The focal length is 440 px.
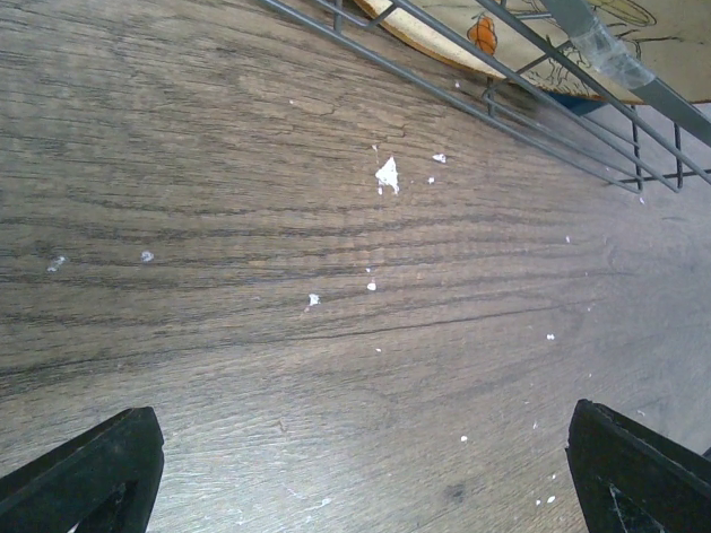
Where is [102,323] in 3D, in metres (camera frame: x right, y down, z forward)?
(-0.082, 0.019, 0.143)

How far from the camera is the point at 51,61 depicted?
0.469 ft

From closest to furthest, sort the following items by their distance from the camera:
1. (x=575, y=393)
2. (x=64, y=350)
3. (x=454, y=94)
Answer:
(x=64, y=350), (x=454, y=94), (x=575, y=393)

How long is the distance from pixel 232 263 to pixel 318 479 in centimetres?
9.6

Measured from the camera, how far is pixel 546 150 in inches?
12.65

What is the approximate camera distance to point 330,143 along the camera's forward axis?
20.6 centimetres

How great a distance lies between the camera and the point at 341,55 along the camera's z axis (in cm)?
21.6

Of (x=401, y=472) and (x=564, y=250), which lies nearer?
(x=401, y=472)

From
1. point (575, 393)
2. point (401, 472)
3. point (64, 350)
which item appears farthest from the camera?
point (575, 393)

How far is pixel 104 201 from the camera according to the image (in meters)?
0.147

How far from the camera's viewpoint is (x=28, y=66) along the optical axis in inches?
5.48

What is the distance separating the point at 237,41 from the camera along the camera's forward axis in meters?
0.183

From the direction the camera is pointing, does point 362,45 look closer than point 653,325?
Yes

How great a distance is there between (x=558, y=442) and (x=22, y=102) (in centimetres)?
33.3

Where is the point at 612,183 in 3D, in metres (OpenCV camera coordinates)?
(0.226, -0.073, 0.385)

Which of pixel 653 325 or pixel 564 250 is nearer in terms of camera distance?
pixel 564 250

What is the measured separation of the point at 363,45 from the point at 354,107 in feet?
0.119

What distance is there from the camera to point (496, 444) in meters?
0.254

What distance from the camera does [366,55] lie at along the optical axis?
22.4 cm

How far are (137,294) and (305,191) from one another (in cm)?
8.1

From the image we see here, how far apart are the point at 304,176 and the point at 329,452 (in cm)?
12.0

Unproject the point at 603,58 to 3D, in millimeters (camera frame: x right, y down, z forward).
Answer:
(87, -74, 154)

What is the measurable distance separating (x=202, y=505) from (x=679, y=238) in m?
0.535
